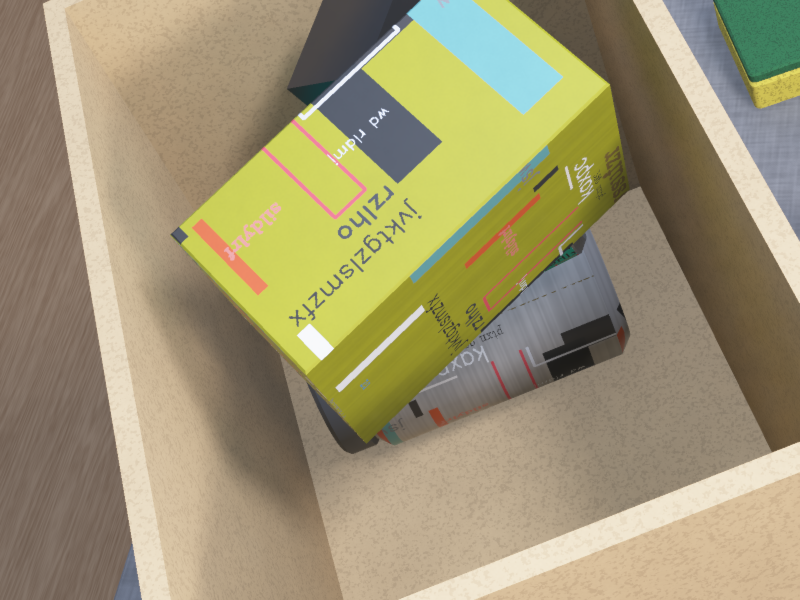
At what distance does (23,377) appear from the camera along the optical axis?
1695mm

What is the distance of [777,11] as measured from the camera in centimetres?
76.0

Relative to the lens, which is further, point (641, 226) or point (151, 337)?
point (641, 226)

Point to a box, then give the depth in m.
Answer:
(413, 202), 0.483 m

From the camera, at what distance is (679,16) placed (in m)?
0.813

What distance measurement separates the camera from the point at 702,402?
26.59 inches

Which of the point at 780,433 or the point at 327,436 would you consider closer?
the point at 780,433

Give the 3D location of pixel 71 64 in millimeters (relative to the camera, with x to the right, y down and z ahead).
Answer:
(-117, -84, 581)

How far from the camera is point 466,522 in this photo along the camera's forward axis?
0.676 m

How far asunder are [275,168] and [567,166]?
0.090m

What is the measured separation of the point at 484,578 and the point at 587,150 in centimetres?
15.5

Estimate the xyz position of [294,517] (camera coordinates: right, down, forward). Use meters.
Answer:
(-0.042, 0.086, 0.641)

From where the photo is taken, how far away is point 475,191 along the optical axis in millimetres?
481

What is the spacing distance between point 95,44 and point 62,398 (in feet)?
3.565

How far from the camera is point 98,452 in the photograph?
1605mm

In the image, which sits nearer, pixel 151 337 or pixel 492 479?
pixel 151 337

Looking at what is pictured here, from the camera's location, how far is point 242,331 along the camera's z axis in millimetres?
691

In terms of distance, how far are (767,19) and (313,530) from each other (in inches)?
12.56
